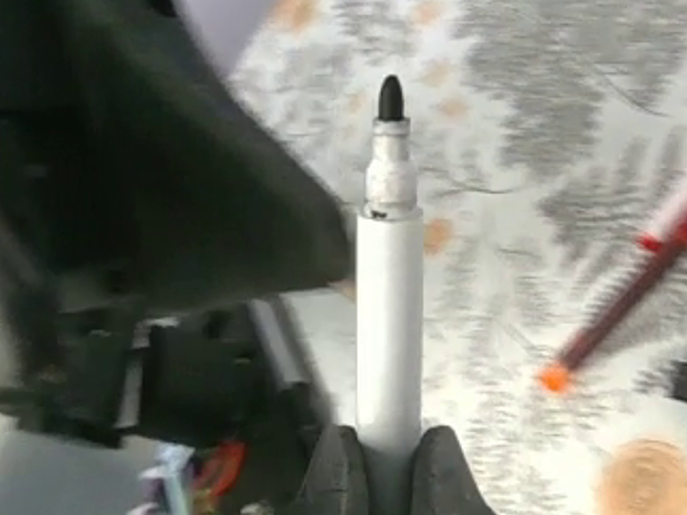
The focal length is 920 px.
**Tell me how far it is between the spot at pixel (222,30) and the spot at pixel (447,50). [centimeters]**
29.2 centimeters

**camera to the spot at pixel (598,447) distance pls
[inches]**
12.9 inches

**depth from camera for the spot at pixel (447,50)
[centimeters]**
48.1 centimeters

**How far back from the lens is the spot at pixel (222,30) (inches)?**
28.6 inches

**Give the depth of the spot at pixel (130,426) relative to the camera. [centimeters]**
46.8 centimeters

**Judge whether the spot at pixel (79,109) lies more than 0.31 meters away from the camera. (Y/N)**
N

